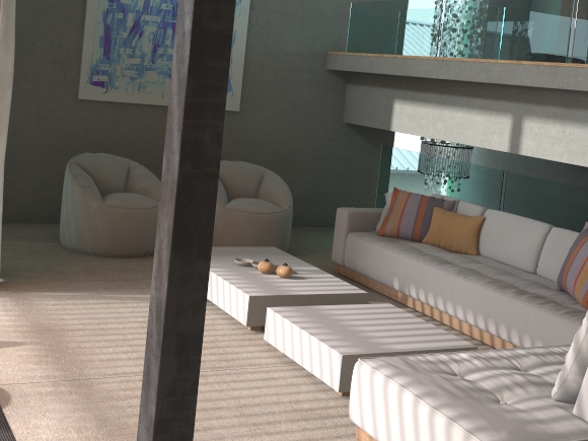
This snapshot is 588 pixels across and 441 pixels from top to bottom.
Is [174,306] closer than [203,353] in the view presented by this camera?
Yes

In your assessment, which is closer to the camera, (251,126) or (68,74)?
(68,74)

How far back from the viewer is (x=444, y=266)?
21.7 feet

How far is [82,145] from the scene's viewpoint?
8.73 m

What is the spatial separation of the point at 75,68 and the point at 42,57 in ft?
1.11

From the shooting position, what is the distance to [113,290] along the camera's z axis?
654 cm

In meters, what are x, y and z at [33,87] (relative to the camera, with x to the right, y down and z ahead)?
(-2.48, -1.26, 8.40)

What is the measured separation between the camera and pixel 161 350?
2.48 metres

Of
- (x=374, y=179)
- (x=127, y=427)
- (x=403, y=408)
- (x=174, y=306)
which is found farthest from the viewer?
(x=374, y=179)

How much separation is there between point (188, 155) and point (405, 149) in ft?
25.1

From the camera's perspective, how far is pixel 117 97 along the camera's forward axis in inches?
345

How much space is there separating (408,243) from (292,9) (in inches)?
132

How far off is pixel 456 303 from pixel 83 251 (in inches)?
124

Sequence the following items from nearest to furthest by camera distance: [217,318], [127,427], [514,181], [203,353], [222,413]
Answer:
[127,427]
[222,413]
[203,353]
[217,318]
[514,181]

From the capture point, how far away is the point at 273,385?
196 inches

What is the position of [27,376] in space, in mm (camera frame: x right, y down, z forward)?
(-1370, 796, 4705)

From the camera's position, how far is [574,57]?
22.6 ft

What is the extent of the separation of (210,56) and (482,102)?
233 inches

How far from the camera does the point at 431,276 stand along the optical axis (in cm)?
662

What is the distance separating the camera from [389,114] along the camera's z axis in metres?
9.24

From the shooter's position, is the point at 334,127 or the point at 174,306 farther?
the point at 334,127

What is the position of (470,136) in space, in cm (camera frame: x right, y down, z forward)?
(160, -76, 811)

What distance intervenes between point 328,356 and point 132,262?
302 cm
